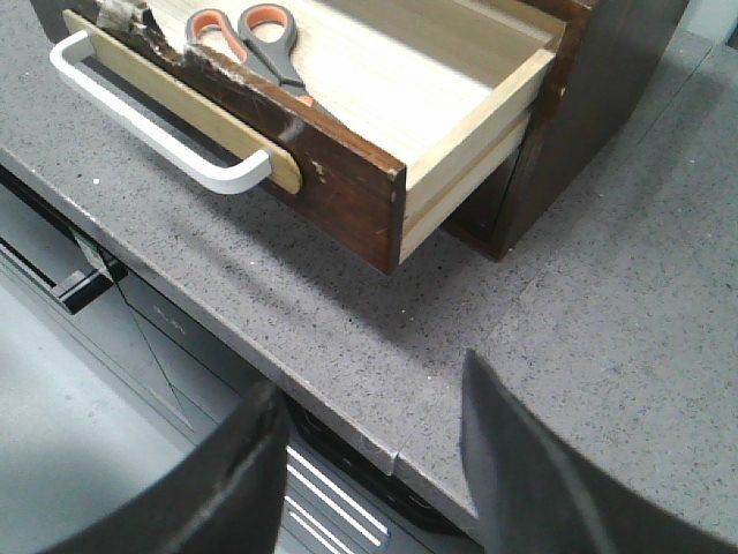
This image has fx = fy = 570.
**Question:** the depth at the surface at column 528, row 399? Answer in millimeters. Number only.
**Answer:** 379

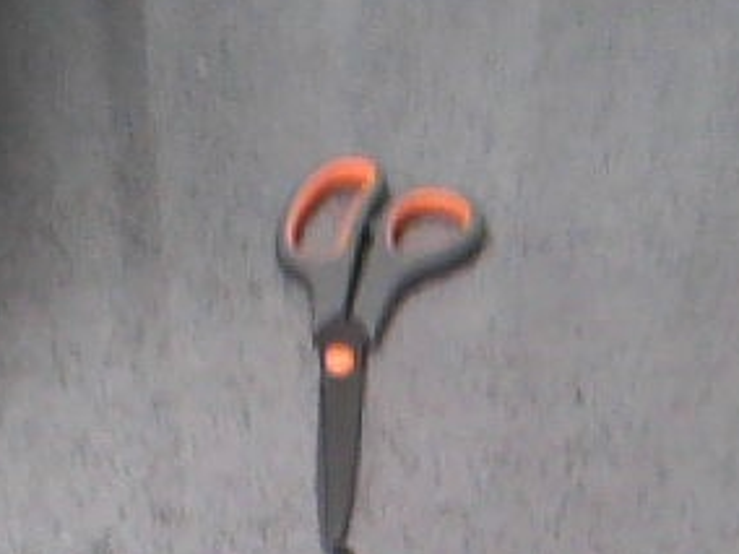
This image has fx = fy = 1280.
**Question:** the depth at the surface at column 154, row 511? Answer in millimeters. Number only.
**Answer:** 383

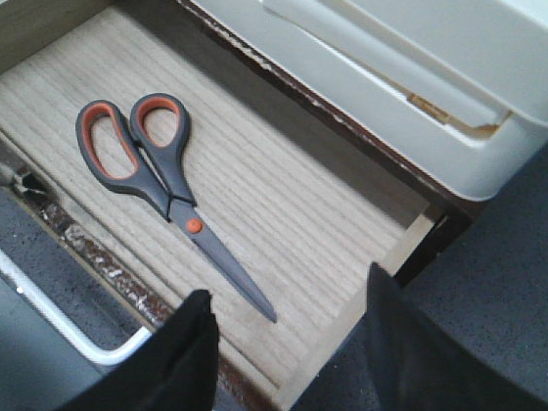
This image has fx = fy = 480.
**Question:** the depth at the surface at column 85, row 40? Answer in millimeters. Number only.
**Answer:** 372

